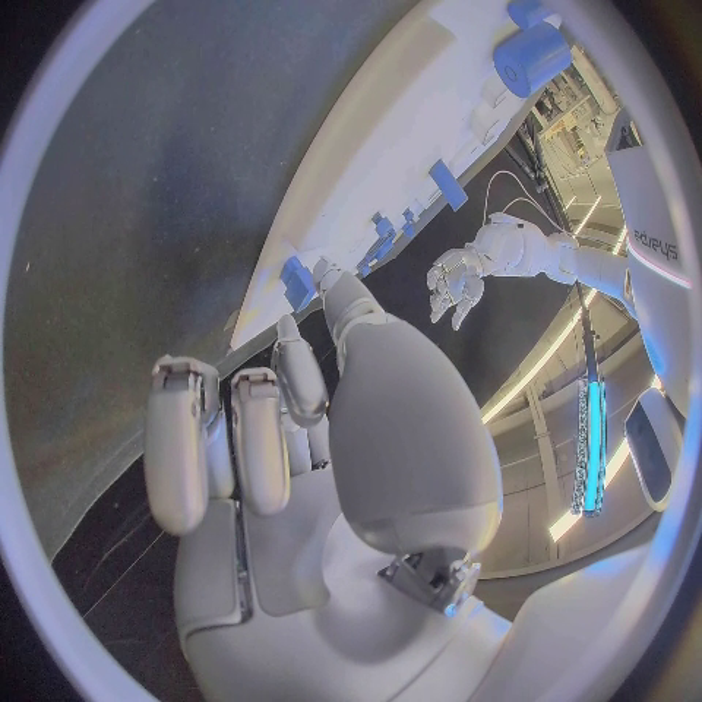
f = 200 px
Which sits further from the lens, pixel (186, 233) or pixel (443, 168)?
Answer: pixel (443, 168)
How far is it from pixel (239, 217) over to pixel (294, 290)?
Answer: 5.8 cm
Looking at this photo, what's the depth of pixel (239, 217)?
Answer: 6.8 cm
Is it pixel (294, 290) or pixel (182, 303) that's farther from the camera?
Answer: pixel (294, 290)
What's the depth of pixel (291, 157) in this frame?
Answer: 6.3 cm
